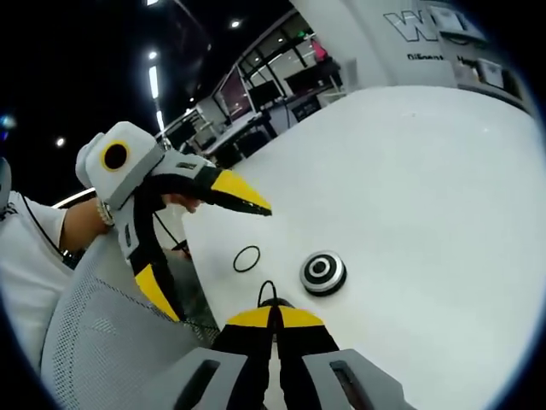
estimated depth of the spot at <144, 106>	263 centimetres
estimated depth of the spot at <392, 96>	49 centimetres
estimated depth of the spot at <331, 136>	41 centimetres
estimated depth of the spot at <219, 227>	34 centimetres
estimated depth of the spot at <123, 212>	13 centimetres
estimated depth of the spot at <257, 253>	24 centimetres
